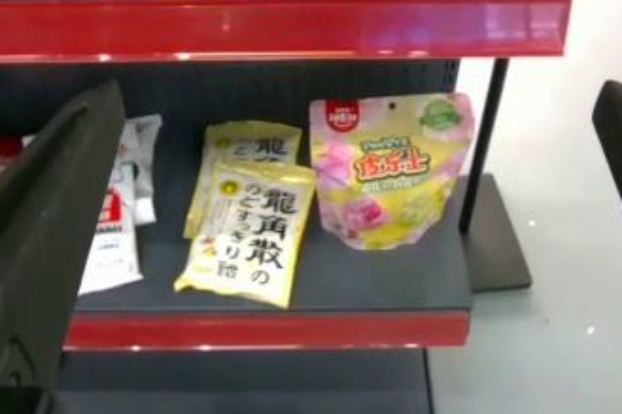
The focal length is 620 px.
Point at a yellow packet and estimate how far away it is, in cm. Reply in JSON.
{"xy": [244, 246], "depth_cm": 73.1}
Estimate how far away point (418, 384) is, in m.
1.019
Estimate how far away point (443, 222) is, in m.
0.785
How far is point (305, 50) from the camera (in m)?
0.400
